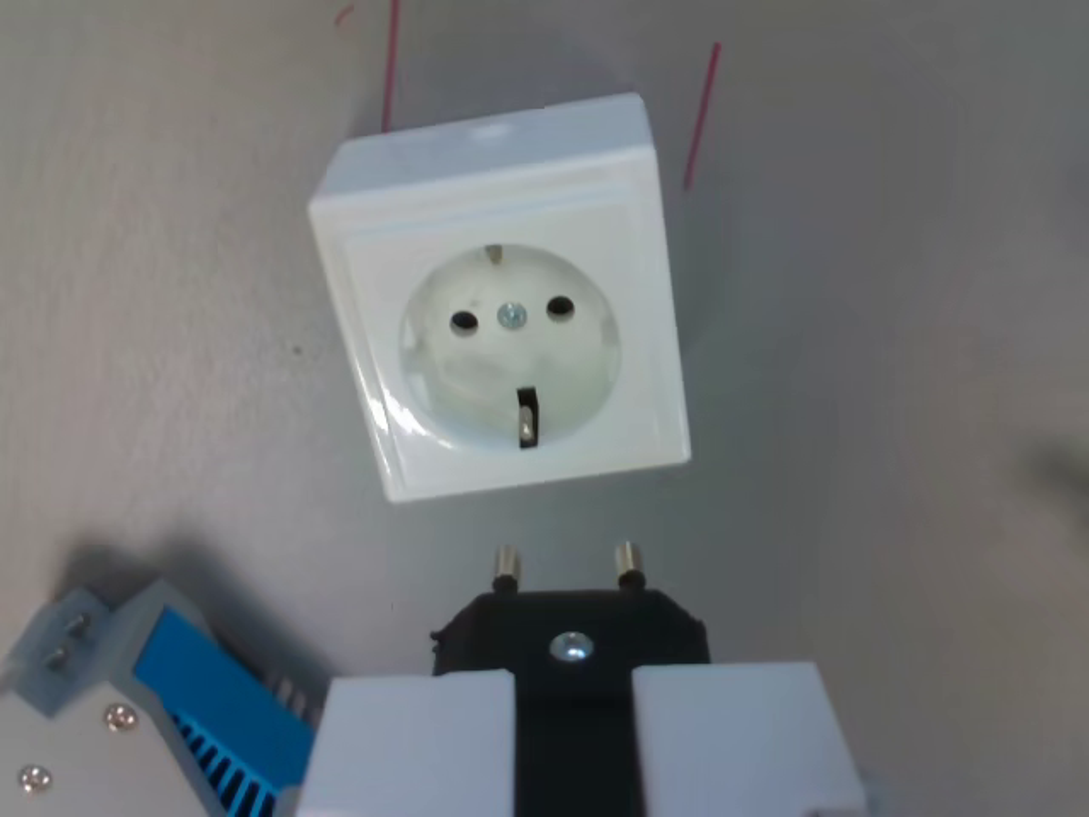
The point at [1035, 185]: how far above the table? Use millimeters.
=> It's 0 mm up.
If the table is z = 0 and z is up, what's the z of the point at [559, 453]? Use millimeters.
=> Its height is 52 mm.
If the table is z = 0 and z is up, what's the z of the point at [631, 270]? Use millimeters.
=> Its height is 51 mm.
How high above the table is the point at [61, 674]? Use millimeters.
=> It's 32 mm up.
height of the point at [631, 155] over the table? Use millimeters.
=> It's 48 mm up.
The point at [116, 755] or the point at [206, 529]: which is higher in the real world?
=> It's the point at [116, 755].
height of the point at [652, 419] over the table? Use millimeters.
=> Its height is 51 mm.
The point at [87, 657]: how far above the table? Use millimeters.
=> Its height is 28 mm.
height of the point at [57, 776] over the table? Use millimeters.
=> Its height is 42 mm.
